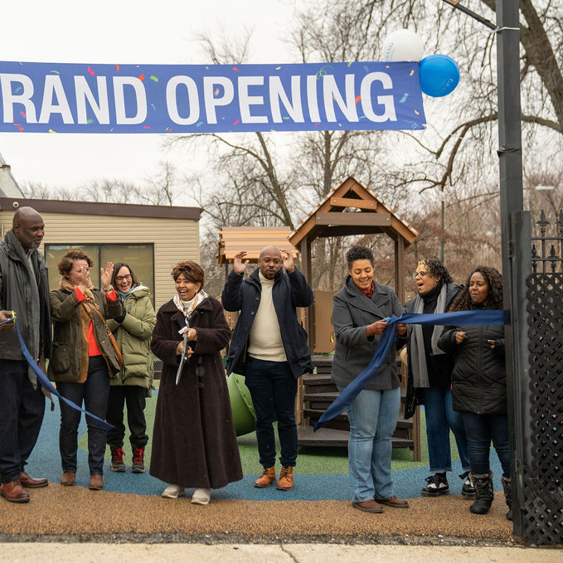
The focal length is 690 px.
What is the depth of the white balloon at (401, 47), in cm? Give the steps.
Edge pixels: (383, 46), (423, 46)
Actual size ≈ 31.8 cm
Apparent size = 423 - 383 = 40 px
Depth = focal length * actual size / apparent size = 690 * 31.8 / 40 = 548.5 cm
